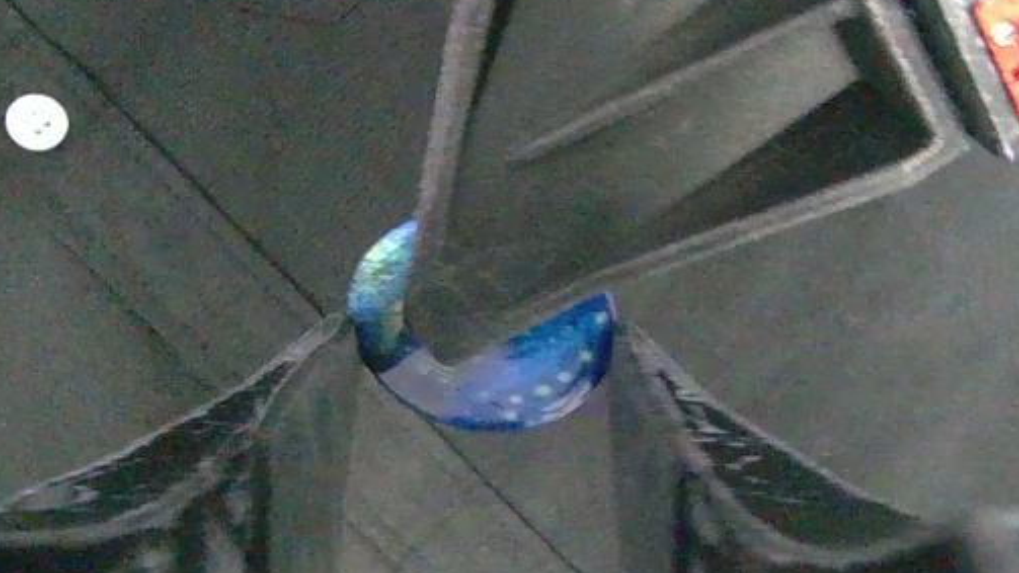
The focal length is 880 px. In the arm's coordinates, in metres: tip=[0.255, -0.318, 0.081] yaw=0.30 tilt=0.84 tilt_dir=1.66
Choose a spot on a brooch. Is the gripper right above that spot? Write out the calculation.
Brooch: at (517, 367)
Going straight down, the gripper lands at: (439, 289)
Gap right in the picture: about 0.003 m
Gap up in the picture: about -0.003 m
Picture right, in the arm's axes = (cos(yaw), sin(yaw)) = (cos(0.30), sin(0.30)) = (0.955, 0.296)
Picture up, in the arm's axes = (-sin(yaw), cos(yaw)) = (-0.296, 0.955)
Move = gap right * picture right + gap up * picture up = 0.003 * (0.955, 0.296) + (-0.003) * (-0.296, 0.955) = (0.004, -0.002) m
Target = tip + move = (0.255, -0.318) + (0.004, -0.002) = (0.259, -0.320) m
Distance to move = sqrt(0.004^2 + (-0.002)^2) = 0.004 m
Lined up (within 0.02 m)? 0.004 < 0.02, so yes
